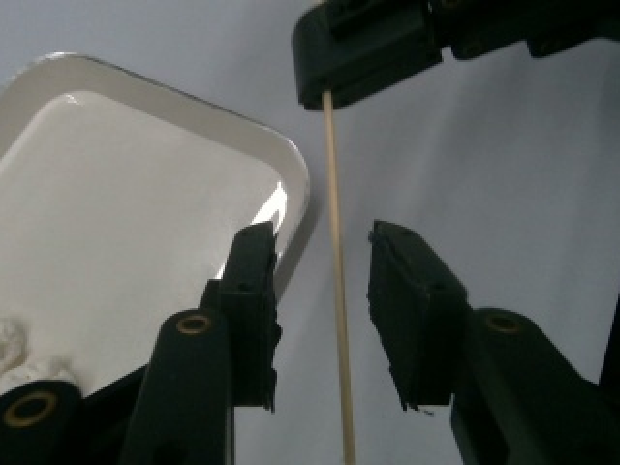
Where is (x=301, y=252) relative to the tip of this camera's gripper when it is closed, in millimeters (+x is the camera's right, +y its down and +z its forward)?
(-5, 1, 66)

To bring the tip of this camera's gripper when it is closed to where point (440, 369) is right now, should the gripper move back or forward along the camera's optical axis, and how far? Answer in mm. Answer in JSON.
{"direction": "back", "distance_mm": 43}

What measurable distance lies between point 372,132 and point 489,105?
2.29 inches

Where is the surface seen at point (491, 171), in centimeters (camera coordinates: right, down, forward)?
(8.1, -2.8, 19.6)

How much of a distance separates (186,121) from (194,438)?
0.168 metres

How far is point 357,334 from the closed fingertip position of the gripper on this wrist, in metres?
0.068

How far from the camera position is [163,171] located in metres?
0.189

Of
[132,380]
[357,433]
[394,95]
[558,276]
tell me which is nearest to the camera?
[132,380]

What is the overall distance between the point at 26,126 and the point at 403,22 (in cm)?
17.9

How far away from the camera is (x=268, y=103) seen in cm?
20.4

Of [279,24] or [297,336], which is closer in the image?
[297,336]

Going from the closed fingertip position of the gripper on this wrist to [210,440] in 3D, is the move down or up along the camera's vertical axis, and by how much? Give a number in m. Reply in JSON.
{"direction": "down", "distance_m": 0.017}

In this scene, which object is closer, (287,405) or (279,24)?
(287,405)

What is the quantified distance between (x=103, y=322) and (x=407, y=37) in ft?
0.494

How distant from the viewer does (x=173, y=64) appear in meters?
0.210

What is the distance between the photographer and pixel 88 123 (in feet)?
0.640

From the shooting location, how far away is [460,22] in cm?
12.3

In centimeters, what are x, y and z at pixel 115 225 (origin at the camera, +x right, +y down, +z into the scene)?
(-8.6, -0.3, 17.9)

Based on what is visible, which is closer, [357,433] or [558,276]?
[357,433]

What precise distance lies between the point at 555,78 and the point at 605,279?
100 millimetres

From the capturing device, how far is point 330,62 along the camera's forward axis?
0.119 m

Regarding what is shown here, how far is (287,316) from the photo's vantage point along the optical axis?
0.562 ft

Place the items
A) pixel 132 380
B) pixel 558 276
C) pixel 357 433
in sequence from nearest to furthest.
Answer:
pixel 132 380 → pixel 357 433 → pixel 558 276

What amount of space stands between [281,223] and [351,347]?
0.193 feet

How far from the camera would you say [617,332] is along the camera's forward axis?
0.175m

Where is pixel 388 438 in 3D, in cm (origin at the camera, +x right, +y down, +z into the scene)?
(2.9, 7.7, 15.8)

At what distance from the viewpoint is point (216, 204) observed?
185 millimetres
